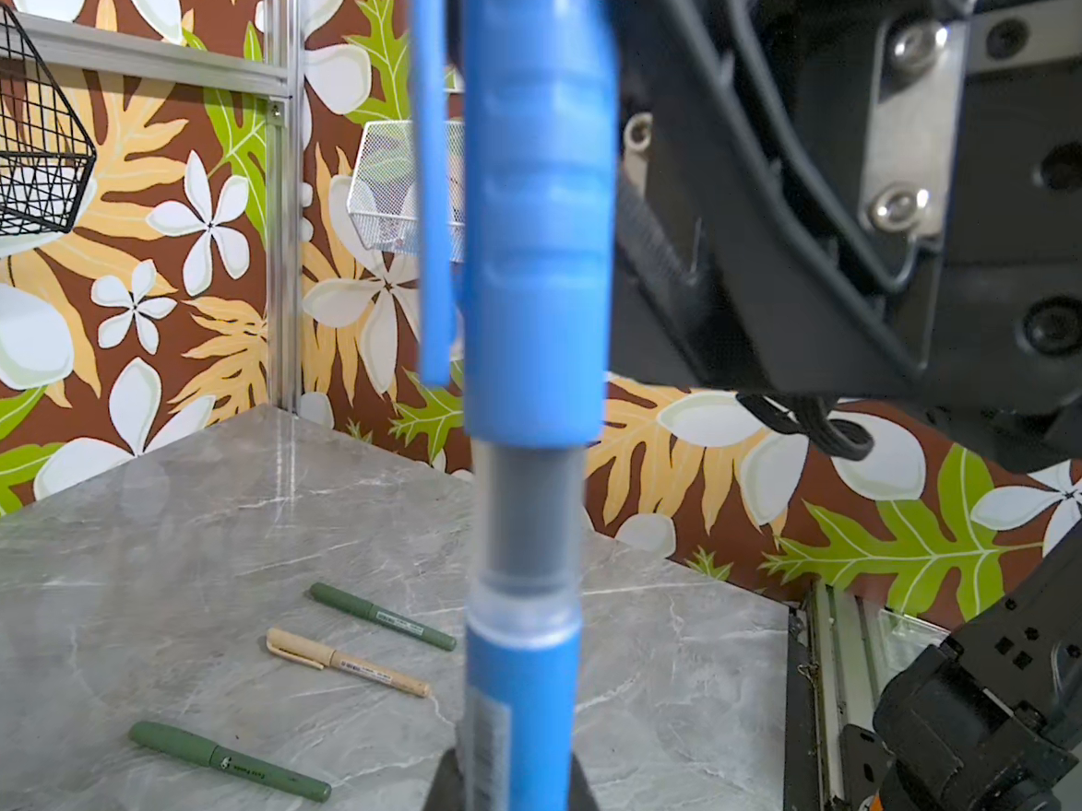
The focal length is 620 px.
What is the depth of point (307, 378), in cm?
90.3
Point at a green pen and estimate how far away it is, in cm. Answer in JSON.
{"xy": [160, 736], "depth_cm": 40.6}
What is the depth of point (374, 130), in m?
0.615
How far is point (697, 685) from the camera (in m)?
0.534
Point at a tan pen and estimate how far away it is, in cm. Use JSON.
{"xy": [296, 648], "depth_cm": 49.0}
